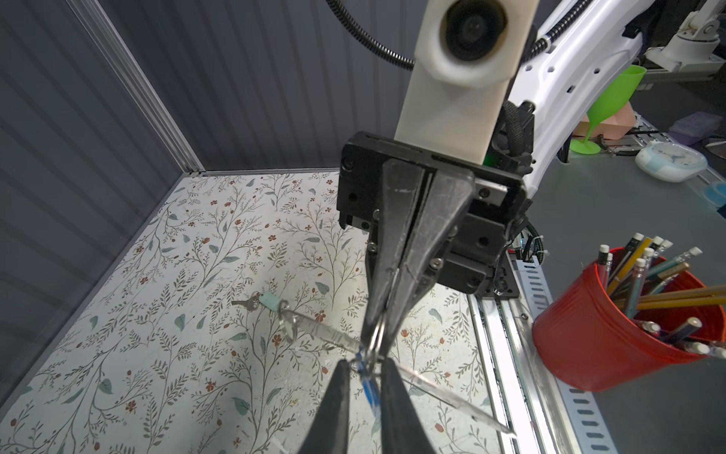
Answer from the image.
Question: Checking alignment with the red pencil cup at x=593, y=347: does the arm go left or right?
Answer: right

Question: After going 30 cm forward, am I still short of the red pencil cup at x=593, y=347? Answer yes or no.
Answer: no

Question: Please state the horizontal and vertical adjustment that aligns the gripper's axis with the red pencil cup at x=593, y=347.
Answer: right: 26.0 cm; down: 15.2 cm

